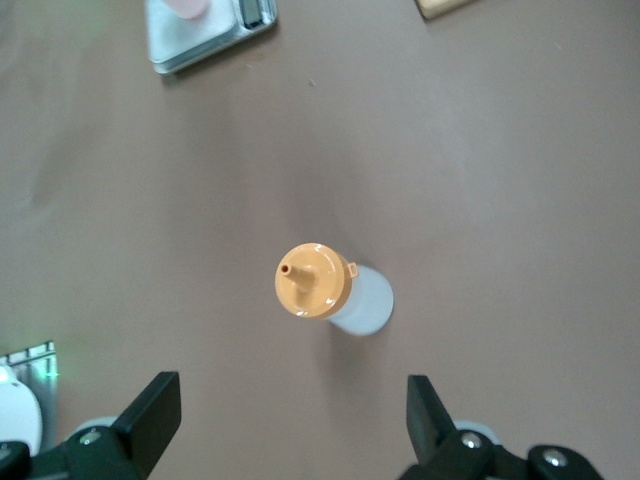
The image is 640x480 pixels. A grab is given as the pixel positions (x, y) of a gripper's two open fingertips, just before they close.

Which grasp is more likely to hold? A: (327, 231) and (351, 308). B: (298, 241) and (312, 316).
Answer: B

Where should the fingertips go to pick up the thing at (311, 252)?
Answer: [[270, 305], [307, 235]]

